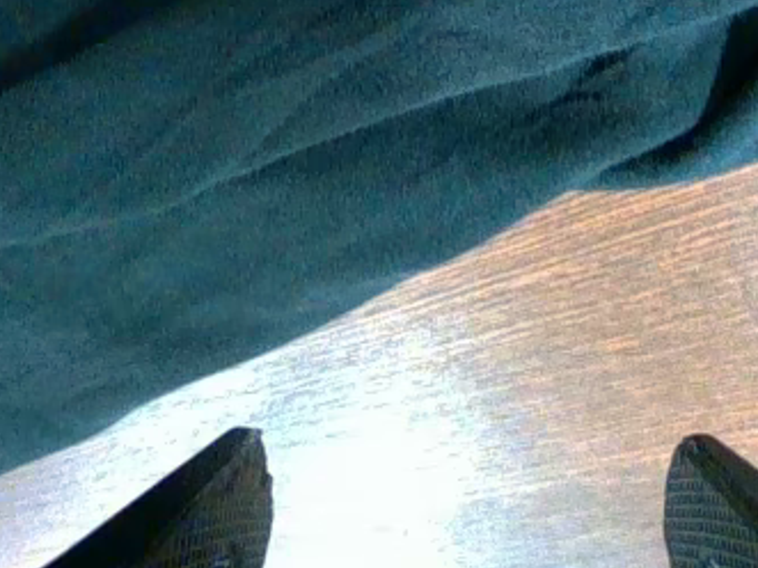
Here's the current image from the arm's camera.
Query: How much does the wrist need to advance for the fingertips to be even with the dark cloth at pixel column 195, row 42, in centimetres? Leave out the unit.
Result: 10.0
Query: How much do the fingers need to go left or right to get in line with the dark cloth, in centimetres? Leave out the unit. Use signs: + is left.
Result: 6.4
